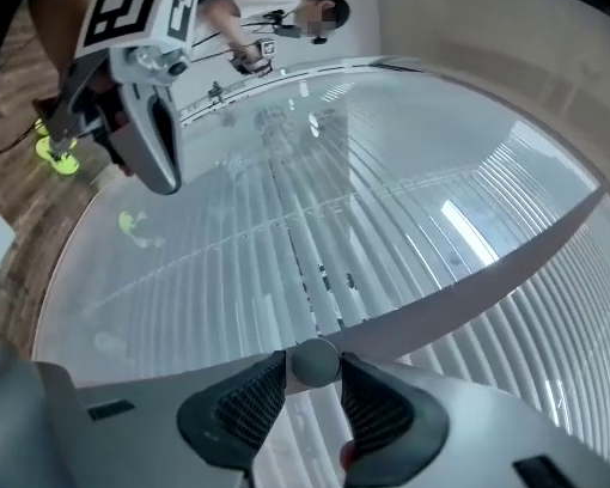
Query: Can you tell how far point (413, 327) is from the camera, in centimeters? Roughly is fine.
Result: Estimated at 11 cm.
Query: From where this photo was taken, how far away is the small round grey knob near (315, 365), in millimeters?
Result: It's roughly 97 mm from the lens.
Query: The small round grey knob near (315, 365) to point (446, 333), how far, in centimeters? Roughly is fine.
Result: About 10 cm, straight-line.
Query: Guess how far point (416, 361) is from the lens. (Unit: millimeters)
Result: Maybe 103 mm.
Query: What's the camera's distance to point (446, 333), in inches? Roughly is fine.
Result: Point (446, 333) sits about 4 in away.
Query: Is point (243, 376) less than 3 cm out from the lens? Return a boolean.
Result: false
